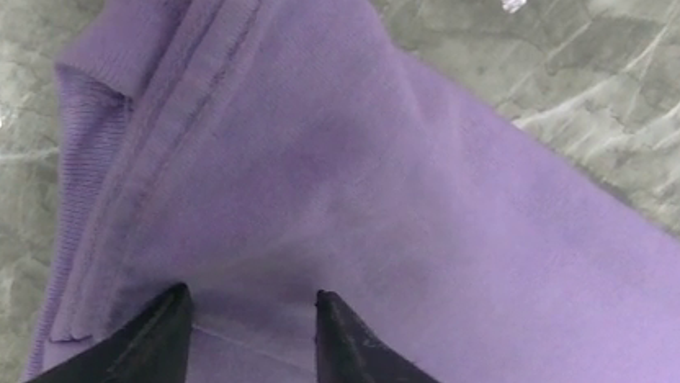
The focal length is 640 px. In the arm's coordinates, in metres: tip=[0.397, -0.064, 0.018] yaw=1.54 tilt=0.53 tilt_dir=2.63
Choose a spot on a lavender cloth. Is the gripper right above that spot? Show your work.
Lavender cloth: at (263, 156)
Where the gripper would land: (244, 293)
Gap right in the image ~ 0.004 m
Gap up in the image ~ 0.035 m
Image right, in the arm's axes = (cos(yaw), sin(yaw)) = (cos(1.54), sin(1.54)) = (0.031, 1.000)
Image up, in the arm's axes = (-sin(yaw), cos(yaw)) = (-1.000, 0.031)
Move = gap right * image right + gap up * image up = 0.004 * (0.031, 1.000) + 0.035 * (-1.000, 0.031) = (-0.035, 0.005) m
New position = tip + move = (0.397, -0.064) + (-0.035, 0.005) = (0.362, -0.059) m
Distance to move = sqrt((-0.035)**2 + 0.005**2) = 0.035 m
Lined up (within 0.02 m)? 0.035 >= 0.02, so no
